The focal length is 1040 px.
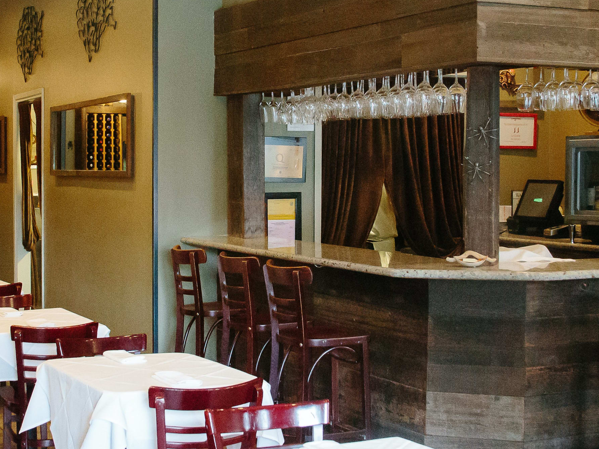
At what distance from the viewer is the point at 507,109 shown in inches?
360

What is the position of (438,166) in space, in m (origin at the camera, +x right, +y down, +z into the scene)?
(1.12, -0.47, 8.48)

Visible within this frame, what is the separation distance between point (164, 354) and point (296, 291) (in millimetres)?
958

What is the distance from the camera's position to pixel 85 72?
8.45 meters

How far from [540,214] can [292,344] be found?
3767 mm

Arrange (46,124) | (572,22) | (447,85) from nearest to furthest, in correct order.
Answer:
1. (572,22)
2. (447,85)
3. (46,124)

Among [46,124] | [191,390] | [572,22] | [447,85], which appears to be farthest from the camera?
[46,124]

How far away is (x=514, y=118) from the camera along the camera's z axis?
929 centimetres

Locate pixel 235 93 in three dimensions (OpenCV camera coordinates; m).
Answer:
(-0.45, -0.91, 7.18)

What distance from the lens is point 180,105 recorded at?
727 cm

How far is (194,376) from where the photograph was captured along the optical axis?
13.9 ft

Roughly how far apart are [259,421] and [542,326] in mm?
2195

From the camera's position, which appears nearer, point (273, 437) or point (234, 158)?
point (273, 437)

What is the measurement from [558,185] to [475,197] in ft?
11.4

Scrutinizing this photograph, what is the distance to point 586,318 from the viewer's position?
516cm

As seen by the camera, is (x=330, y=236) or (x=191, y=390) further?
(x=330, y=236)

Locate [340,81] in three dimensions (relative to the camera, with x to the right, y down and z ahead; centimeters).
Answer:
(24, -84, 608)

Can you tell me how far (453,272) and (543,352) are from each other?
59 centimetres

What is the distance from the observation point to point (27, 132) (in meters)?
10.2

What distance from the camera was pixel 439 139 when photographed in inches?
333

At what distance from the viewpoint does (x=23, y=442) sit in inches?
191

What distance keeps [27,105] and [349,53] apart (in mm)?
5062

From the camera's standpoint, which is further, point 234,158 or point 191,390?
point 234,158
